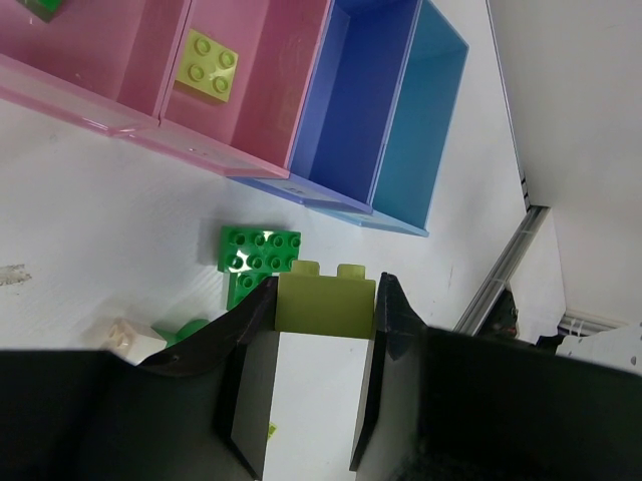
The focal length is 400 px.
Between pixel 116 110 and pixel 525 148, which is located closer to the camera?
pixel 116 110

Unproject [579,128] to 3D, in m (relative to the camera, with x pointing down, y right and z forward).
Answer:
(-0.168, 0.375, 0.566)

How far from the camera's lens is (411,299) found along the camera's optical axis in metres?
0.451

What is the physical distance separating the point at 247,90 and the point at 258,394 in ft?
0.745

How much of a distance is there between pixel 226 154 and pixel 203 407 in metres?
0.160

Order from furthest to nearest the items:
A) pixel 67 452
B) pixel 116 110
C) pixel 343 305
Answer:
pixel 116 110
pixel 343 305
pixel 67 452

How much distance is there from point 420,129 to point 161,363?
0.319 meters

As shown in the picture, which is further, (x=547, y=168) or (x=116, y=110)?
(x=547, y=168)

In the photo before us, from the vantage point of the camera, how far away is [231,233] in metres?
0.265

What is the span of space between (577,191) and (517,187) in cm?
11.6

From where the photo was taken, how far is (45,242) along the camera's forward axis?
21.1 cm

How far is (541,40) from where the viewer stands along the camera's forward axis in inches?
20.49

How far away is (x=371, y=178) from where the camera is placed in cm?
27.6

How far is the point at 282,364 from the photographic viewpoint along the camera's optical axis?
33.5cm

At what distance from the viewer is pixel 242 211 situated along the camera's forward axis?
0.290 meters

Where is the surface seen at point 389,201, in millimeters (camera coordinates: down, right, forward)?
(-38, 61, 352)

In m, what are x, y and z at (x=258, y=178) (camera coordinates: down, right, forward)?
(-0.043, -0.041, 0.259)

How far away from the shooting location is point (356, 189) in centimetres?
28.4

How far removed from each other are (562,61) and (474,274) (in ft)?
1.010

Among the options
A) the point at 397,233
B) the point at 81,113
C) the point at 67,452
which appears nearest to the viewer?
the point at 67,452

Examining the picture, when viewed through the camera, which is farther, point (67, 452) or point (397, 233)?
point (397, 233)

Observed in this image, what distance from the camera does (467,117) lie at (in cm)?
48.0

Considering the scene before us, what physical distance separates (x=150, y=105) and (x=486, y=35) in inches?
18.09
